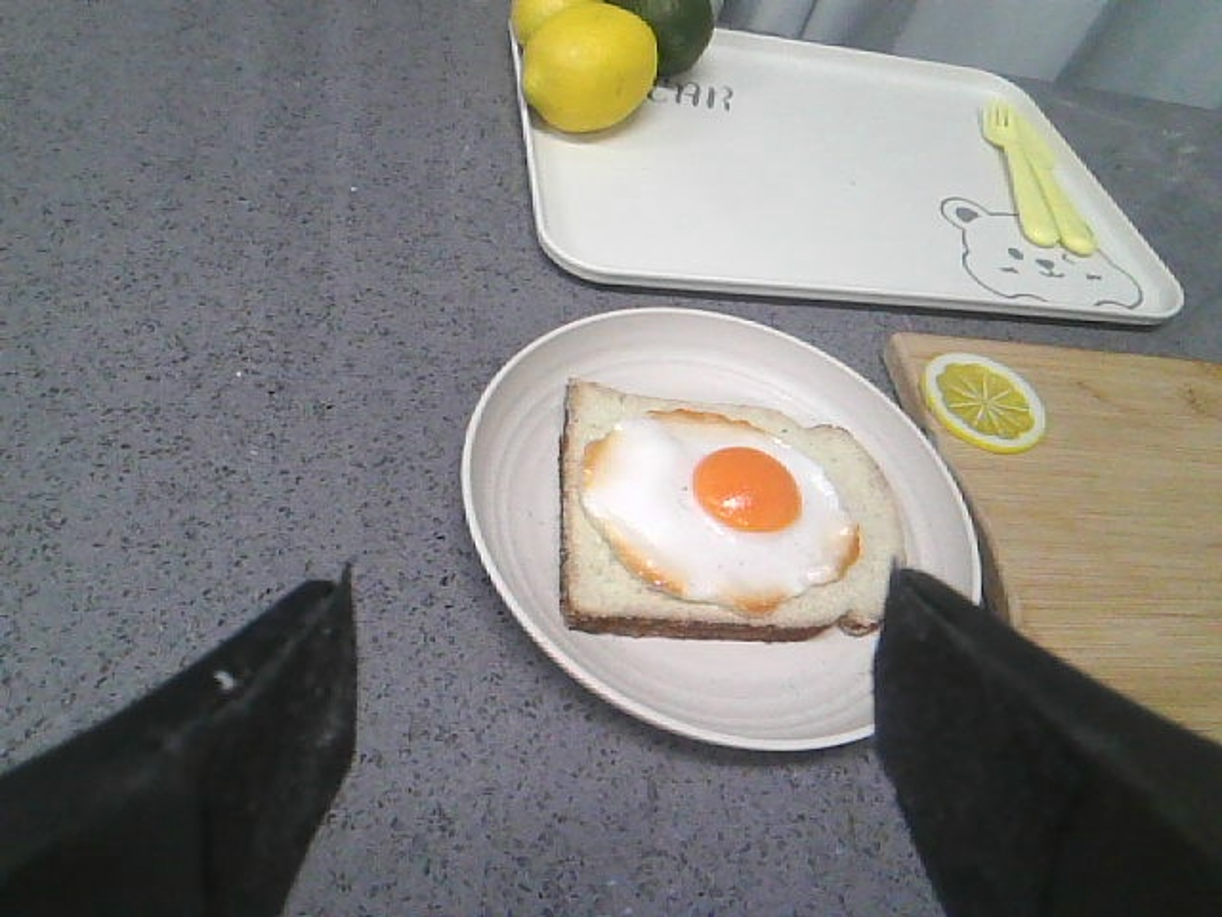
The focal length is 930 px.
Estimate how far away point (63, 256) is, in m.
0.39
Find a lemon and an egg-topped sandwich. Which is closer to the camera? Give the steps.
Lemon: at (978, 396), depth ≈ 43.5 cm
Egg-topped sandwich: at (718, 520), depth ≈ 34.2 cm
Depths: 34.2 < 43.5
Closer: egg-topped sandwich
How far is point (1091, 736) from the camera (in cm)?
7.4
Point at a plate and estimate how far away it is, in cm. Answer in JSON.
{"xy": [804, 170], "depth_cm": 56.5}
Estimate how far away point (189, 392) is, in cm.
35.9
